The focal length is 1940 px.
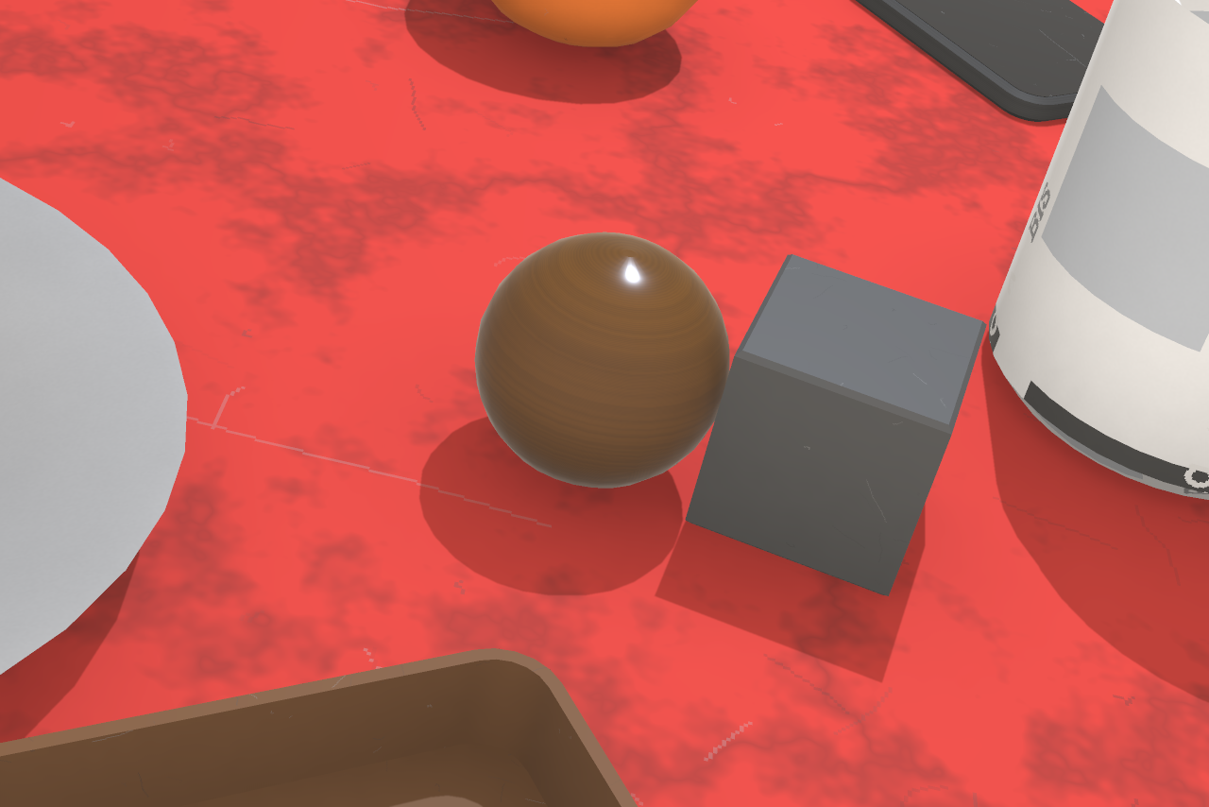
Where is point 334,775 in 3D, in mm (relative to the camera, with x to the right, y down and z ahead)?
(-43, 60, 313)

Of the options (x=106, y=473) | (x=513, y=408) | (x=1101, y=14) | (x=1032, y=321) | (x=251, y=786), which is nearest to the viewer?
(x=251, y=786)

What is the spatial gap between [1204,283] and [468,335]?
15.6cm

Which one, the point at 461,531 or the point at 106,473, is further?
the point at 461,531

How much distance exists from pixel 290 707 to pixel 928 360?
0.476 feet

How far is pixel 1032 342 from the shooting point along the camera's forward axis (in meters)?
0.435

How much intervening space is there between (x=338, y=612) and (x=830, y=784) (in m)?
0.092

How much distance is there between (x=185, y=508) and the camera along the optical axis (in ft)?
1.184

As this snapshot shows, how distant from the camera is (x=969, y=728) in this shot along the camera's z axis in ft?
1.171

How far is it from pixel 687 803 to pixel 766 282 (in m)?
0.174

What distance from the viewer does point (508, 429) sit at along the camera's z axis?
0.372 metres

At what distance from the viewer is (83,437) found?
13.83 inches

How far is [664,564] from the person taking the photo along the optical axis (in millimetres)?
377

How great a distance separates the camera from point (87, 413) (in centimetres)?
35.7

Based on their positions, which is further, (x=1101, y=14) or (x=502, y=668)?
(x=1101, y=14)

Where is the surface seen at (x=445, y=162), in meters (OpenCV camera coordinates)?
(-0.040, -0.060, 0.484)

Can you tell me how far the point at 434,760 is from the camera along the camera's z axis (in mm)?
319
